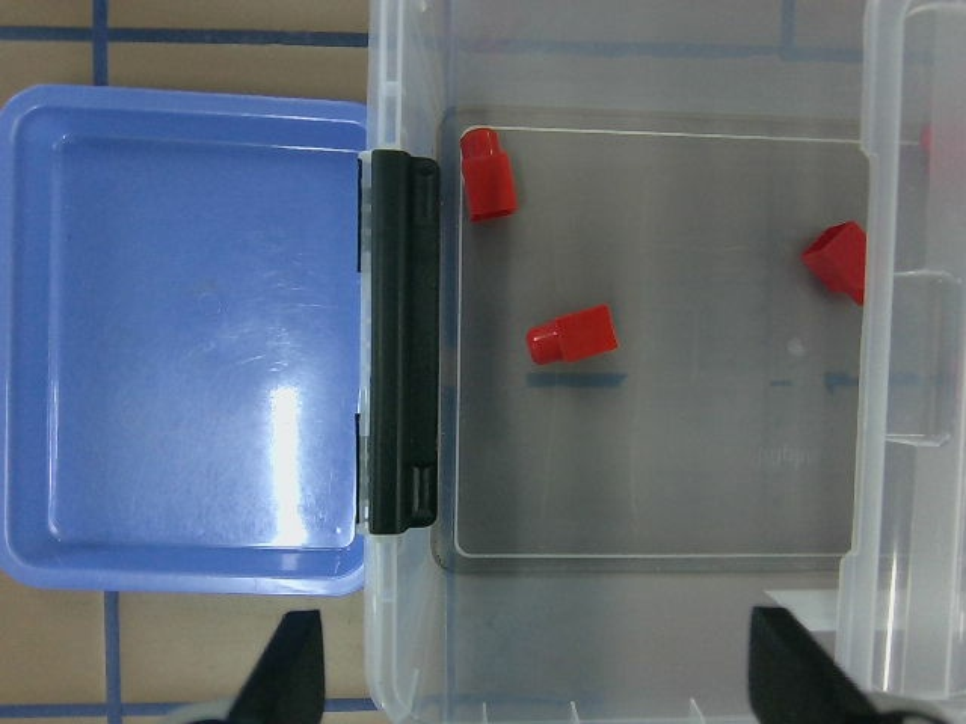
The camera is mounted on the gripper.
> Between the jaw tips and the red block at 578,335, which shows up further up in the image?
the red block at 578,335
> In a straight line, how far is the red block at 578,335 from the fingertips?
12.4 inches
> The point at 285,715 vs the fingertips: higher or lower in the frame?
lower
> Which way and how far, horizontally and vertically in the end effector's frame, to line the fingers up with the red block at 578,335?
1.9 inches to the right / 1.8 inches up
